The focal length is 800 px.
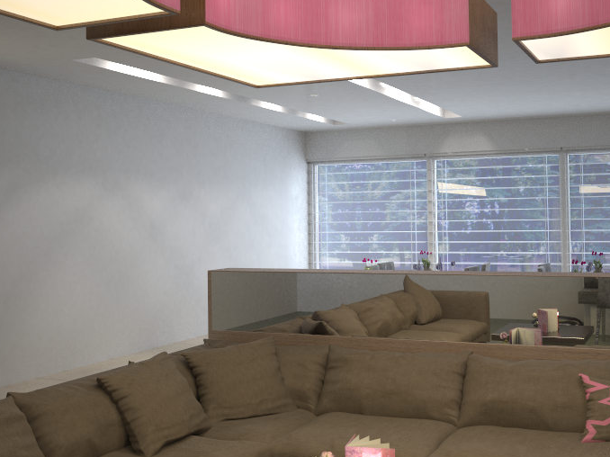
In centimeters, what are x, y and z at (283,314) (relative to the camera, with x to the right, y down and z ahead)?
(-11, 45, 418)

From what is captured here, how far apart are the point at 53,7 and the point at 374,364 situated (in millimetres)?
2110

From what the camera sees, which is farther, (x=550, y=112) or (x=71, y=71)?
(x=550, y=112)

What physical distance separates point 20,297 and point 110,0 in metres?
4.82

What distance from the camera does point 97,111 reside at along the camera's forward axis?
291 inches

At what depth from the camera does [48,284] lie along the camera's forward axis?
6.84 m

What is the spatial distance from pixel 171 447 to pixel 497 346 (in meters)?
1.53

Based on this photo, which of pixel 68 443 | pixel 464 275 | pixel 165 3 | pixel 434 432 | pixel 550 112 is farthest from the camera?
pixel 550 112

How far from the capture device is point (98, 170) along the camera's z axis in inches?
291

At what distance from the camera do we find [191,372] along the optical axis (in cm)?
369

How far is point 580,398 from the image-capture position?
10.5ft

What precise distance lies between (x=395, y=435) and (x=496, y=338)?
0.76 metres

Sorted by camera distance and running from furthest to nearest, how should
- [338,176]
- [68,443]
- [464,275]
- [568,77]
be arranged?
[338,176] → [568,77] → [464,275] → [68,443]

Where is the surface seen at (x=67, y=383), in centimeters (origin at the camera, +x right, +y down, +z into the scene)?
(-96, 63, 333)

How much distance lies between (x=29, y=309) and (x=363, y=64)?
4.47 metres

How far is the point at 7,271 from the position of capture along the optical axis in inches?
254

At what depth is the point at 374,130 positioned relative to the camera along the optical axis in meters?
10.8

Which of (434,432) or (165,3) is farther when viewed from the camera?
(434,432)

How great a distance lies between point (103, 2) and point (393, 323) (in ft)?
7.33

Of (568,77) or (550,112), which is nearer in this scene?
(568,77)

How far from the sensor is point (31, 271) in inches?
263

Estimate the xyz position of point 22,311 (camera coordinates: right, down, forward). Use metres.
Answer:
(-2.28, 0.67, 6.59)

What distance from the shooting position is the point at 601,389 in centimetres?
312
